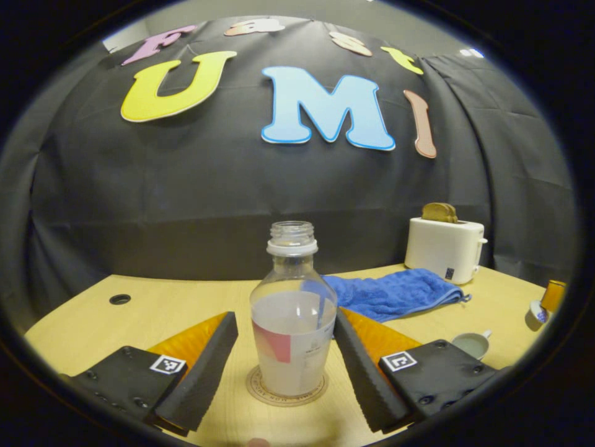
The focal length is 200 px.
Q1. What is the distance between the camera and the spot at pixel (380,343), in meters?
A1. 0.087 meters

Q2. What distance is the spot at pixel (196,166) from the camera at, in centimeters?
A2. 39.7 centimeters

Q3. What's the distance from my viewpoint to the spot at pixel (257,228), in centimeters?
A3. 45.6 centimeters

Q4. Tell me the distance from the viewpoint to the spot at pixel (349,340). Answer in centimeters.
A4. 9.7 centimeters

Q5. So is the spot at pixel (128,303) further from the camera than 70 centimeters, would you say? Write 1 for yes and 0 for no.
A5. 0

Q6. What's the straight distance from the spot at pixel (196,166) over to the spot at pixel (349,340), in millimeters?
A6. 461 millimeters

